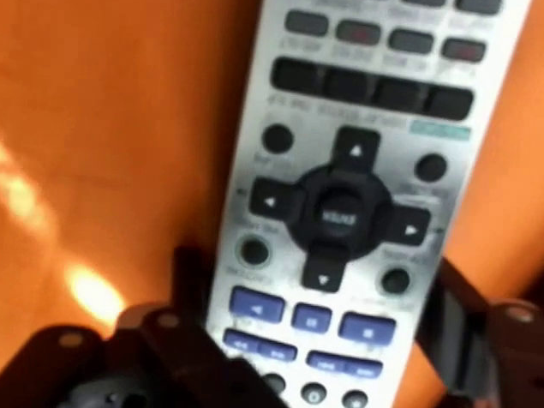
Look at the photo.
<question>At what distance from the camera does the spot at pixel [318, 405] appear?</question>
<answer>Somewhere near 16.4 cm.</answer>
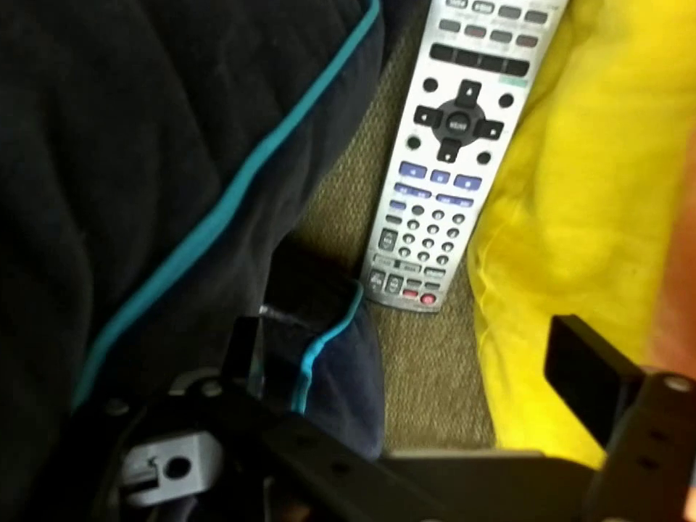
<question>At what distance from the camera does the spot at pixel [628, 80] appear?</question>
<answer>Somewhere near 18.0 cm.</answer>
